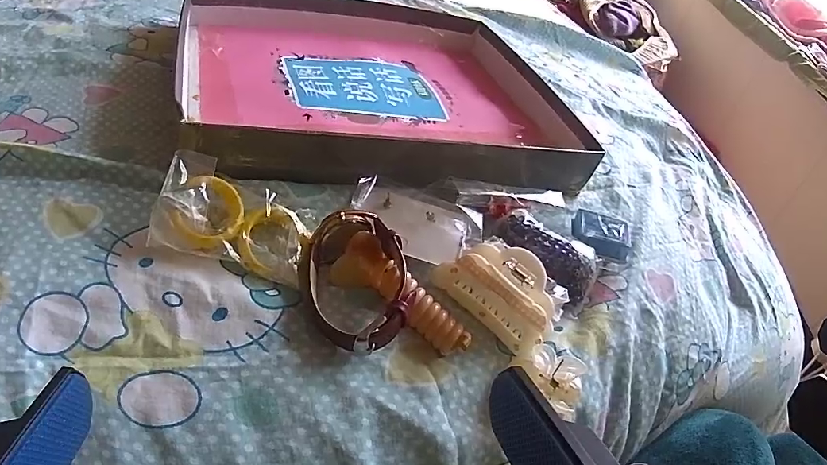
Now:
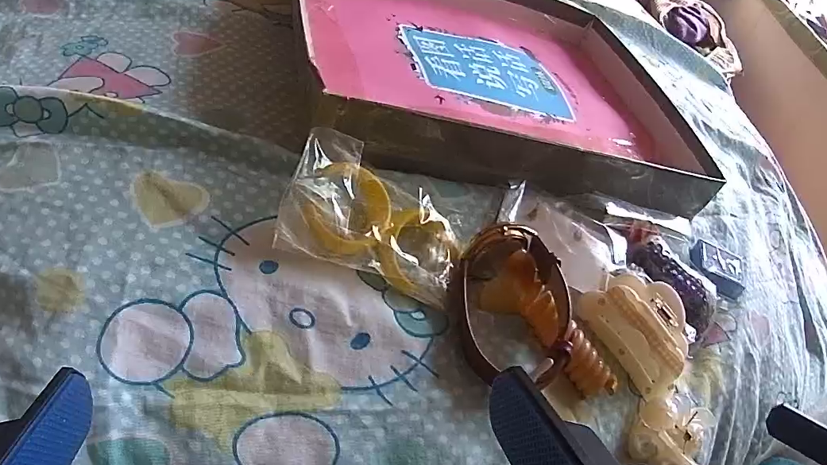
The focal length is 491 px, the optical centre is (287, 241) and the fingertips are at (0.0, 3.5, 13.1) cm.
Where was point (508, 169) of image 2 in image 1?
[366, 167]
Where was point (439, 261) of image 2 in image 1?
[289, 247]
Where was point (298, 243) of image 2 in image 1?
[166, 241]
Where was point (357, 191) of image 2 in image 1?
[212, 197]
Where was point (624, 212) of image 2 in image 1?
[485, 192]
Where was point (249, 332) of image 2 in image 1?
[130, 312]
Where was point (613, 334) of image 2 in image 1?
[471, 298]
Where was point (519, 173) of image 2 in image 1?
[376, 170]
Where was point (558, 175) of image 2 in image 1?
[417, 167]
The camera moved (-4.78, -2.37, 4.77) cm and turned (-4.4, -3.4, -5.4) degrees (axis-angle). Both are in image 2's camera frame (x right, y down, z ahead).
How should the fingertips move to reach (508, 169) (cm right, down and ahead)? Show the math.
In image 1: (366, 167)
Lens distortion: too large to triangulate
Depth by eye ~ 22.4 cm
Right of the camera ~ 11.0 cm
Down from the camera ~ -3.5 cm
From the fingertips = (right, down, depth) - fingertips = (11.0, -3.5, 22.4) - (0.0, 3.5, 13.1) = (11.0, -7.0, 9.3) cm
Between the fingers? no
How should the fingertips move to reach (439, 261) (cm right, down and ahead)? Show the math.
In image 1: (289, 247)
Lens distortion: small
Without the rotation = (289, 247) rotated by (4.4, 3.4, 5.4) degrees = (319, 211)
Disparity in x = 319 - 439 = -120 px
Pixels from centre = 319 - 287 = 32 px
Depth = (focal length * move right - pixels from centre * move ahead) / disparity = (491 * (-4.78) - 32 * 4.77) / (-120) = (-2346.98 - 152.64) / (-120) = -2499.62 / (-120) = 20.8 cm
Right of the camera ~ 6.7 cm
Down from the camera ~ 0.9 cm
From the fingertips = (right, down, depth) - fingertips = (6.7, 0.9, 20.8) - (0.0, 3.5, 13.1) = (6.7, -2.6, 7.7) cm
Between the fingers? no
